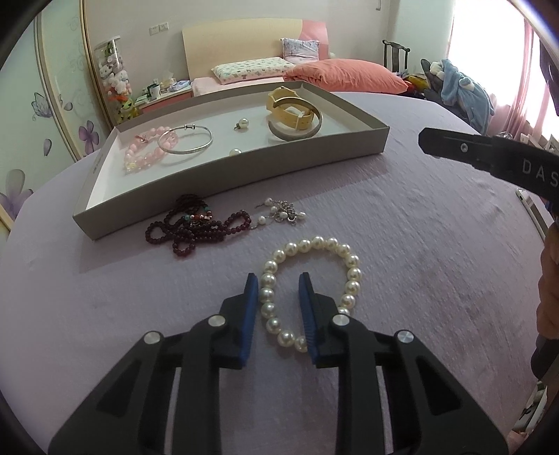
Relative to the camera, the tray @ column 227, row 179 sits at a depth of 0.167 metres.
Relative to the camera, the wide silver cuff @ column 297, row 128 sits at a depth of 0.236 metres.
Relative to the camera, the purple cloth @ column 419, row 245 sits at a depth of 0.144 metres.
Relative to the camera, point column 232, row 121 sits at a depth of 0.265 metres.
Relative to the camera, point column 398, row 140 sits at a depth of 0.248 metres.
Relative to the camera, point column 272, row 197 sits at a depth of 0.173 metres.
